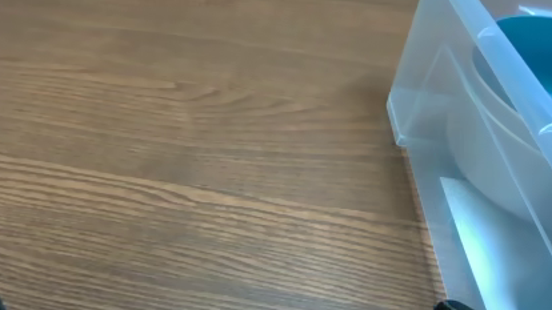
Taking the spot at pixel [535, 140] as the reference, the spot at pixel [22, 97] is farther away by 15 cm.
The distance between the lens and the spot at pixel [188, 39] is 45 cm.
As the crow flies, the spot at pixel [67, 147] to the spot at pixel [226, 5] is 29 cm.
The real-world distance between the spot at pixel [419, 186] and the spot at pixel [215, 270] is approximately 17 cm.
The spot at pixel [215, 270] is at a depth of 26 cm.
